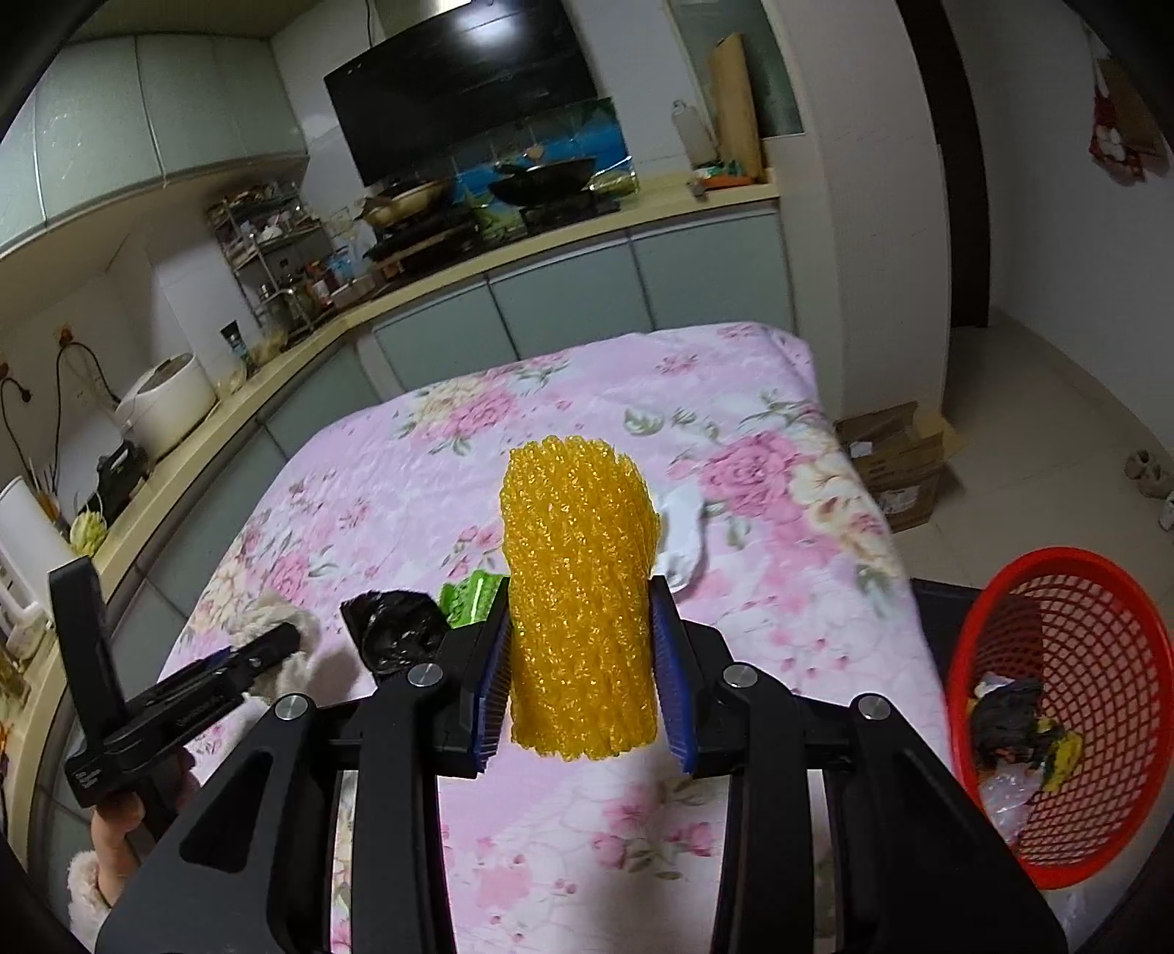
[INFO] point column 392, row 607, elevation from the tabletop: 6 centimeters
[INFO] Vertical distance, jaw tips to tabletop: 9 centimeters
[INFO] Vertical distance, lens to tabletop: 19 centimeters
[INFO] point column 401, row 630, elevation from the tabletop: 5 centimeters
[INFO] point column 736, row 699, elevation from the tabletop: 12 centimeters
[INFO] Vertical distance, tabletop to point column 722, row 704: 11 centimeters
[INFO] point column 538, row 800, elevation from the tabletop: 0 centimeters
